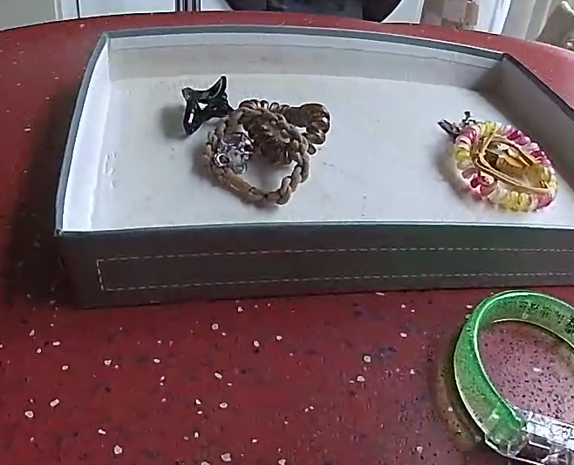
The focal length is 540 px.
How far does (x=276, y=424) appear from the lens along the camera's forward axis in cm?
16.0

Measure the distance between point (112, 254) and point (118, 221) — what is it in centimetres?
5.7

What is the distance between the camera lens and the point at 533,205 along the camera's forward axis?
0.263 m

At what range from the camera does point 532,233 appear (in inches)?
7.89

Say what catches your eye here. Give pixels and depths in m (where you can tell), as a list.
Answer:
- grey tray (354,268): 0.197 m
- pink-and-yellow coil bracelet (502,168)

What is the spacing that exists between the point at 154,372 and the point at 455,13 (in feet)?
4.902

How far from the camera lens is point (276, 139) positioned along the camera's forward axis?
0.255 m

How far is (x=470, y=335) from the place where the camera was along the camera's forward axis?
180 millimetres

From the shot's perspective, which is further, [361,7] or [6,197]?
[361,7]

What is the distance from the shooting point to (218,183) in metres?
0.250

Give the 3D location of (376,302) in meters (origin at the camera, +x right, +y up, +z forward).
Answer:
(0.035, -0.026, 0.206)

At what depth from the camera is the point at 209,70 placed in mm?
348

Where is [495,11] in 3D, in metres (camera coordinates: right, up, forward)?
(0.618, 0.680, 1.428)

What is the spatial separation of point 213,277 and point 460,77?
0.286 metres

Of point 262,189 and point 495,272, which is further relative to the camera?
point 262,189

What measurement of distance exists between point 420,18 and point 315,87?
1201 millimetres

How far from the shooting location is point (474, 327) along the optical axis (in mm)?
182

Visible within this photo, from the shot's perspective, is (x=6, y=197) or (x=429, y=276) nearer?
(x=429, y=276)
